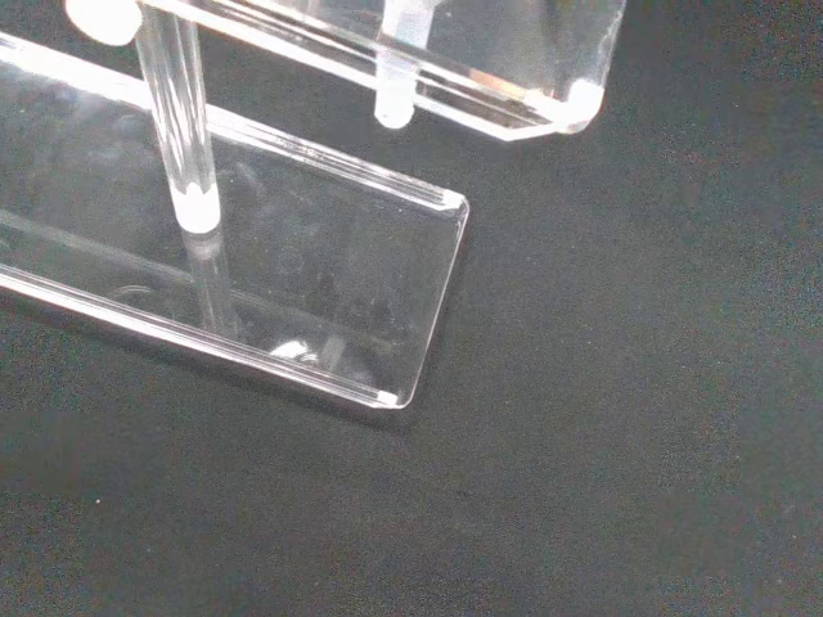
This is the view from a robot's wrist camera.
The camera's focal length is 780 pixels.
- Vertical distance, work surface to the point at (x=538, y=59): 17.5 centimetres
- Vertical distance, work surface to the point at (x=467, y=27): 17.5 centimetres
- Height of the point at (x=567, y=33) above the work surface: 17.5 centimetres
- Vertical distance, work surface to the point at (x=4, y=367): 0.0 centimetres
